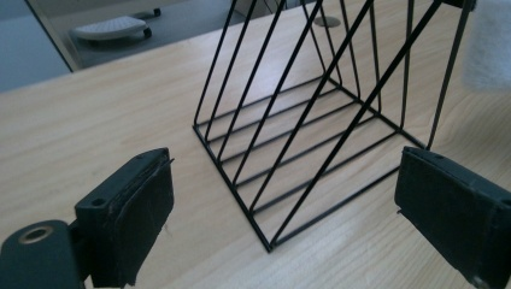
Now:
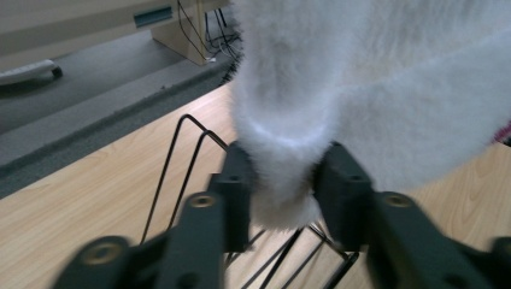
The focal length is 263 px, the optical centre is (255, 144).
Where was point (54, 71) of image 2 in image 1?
[145, 31]
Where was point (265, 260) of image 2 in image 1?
[327, 138]
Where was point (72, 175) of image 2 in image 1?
[151, 57]
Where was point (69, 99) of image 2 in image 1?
hidden
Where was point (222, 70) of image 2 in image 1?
hidden
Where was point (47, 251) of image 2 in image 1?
[124, 102]
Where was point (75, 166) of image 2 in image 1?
[154, 52]
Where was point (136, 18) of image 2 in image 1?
out of view
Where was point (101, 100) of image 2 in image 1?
hidden
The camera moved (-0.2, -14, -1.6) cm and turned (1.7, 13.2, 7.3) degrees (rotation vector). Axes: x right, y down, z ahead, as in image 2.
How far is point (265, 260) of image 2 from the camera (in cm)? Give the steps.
Match in image 1: (327, 138)
Lens distortion: small
With the camera's turn undone = (327, 138) rotated by (-1.7, -13.2, -7.3) degrees = (264, 141)
Shift in y = 141 - 260 = -119 px
Pixels from centre = 141 - 144 = -3 px
Depth = (focal length * move down - pixels from centre * move ahead) / shift = (263 * (-14) - (-3) * (-1.6)) / (-119) = (-3682 - 4.8) / (-119) = -3686.8 / (-119) = 31.0 cm
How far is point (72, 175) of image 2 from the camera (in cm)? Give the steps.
Match in image 1: (151, 57)
Lens distortion: small
With the camera's turn undone = (151, 57) rotated by (-1.7, -13.2, -7.3) degrees = (62, 74)
Shift in y = 74 - 175 = -101 px
Pixels from centre = 74 - 144 = -70 px
Depth = (focal length * move down - pixels from centre * move ahead) / shift = (263 * (-14) - (-70) * (-1.6)) / (-101) = (-3682 - 112) / (-101) = -3794 / (-101) = 37.6 cm
